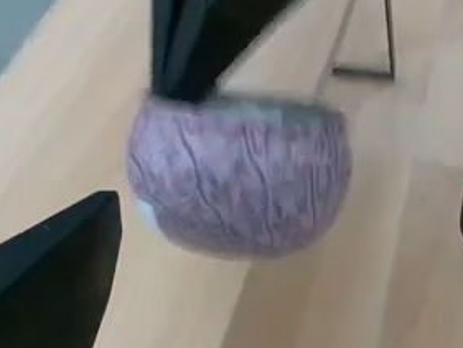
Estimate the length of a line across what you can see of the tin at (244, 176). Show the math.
Real span ≈ 5.5 cm
Opposite edges: (127, 176), (350, 176)
Apparent span = 350 - 127 = 223 px
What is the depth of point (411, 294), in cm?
32.4
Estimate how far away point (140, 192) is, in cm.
12.9
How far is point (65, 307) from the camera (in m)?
0.081
